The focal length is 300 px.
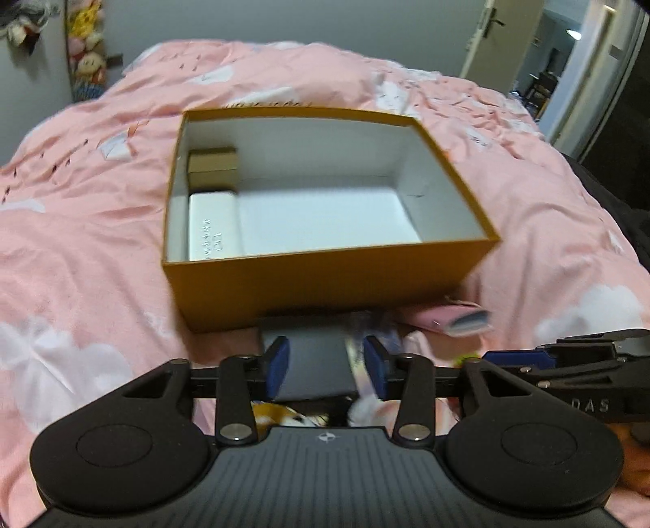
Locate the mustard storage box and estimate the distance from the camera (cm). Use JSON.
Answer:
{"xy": [325, 280], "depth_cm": 24.1}

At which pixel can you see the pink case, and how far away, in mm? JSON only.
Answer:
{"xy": [447, 321], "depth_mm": 251}

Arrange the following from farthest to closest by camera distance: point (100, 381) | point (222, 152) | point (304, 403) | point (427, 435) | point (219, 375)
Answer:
point (222, 152) > point (304, 403) > point (100, 381) > point (219, 375) > point (427, 435)

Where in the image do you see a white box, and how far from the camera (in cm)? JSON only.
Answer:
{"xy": [213, 226], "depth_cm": 30.9}

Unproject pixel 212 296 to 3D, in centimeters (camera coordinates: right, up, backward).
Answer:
(-8.7, -1.9, -22.0)

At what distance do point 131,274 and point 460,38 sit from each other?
2416mm

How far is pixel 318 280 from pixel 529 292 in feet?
0.75

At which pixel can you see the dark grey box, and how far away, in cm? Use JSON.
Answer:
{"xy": [315, 361], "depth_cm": 24.0}

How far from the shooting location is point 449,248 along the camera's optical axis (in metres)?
0.25

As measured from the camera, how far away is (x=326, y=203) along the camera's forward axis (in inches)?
15.75

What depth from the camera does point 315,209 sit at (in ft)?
1.28

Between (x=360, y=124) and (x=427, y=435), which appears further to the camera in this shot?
(x=360, y=124)

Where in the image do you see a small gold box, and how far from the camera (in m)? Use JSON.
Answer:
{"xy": [212, 170], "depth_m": 0.314}

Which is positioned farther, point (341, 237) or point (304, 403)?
point (341, 237)

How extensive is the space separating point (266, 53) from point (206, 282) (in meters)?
0.66

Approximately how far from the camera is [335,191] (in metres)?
0.42

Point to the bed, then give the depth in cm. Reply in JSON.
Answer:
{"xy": [82, 243], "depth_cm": 21.1}

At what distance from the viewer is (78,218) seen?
0.756 feet

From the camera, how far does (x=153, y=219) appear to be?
289mm

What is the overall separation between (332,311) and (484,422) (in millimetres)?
241

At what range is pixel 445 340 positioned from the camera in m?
0.27

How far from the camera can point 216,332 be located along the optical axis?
272mm

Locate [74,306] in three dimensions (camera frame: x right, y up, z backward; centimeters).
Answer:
(-19.1, -2.6, -17.0)
